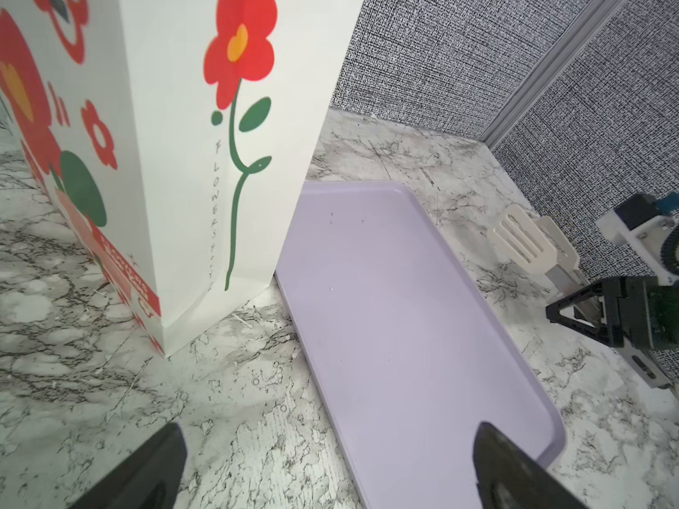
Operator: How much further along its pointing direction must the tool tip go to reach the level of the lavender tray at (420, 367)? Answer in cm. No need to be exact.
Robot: Approximately 18 centimetres.
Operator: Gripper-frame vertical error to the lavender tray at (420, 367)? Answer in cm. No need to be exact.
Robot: Down by 14 centimetres.
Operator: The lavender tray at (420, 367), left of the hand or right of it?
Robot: Right.
